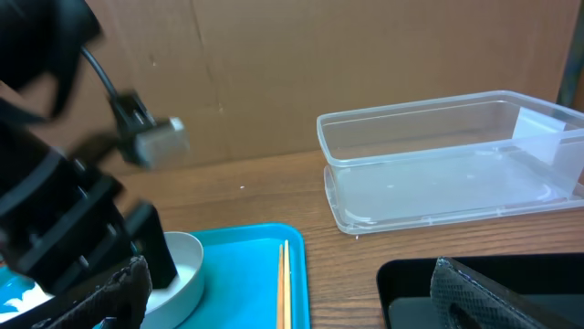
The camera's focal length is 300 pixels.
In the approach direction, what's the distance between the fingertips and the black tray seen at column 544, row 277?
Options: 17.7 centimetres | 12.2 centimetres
12.2 centimetres
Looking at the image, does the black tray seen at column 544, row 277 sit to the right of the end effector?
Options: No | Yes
Yes
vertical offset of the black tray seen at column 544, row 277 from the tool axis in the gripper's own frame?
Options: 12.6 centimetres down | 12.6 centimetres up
12.6 centimetres down
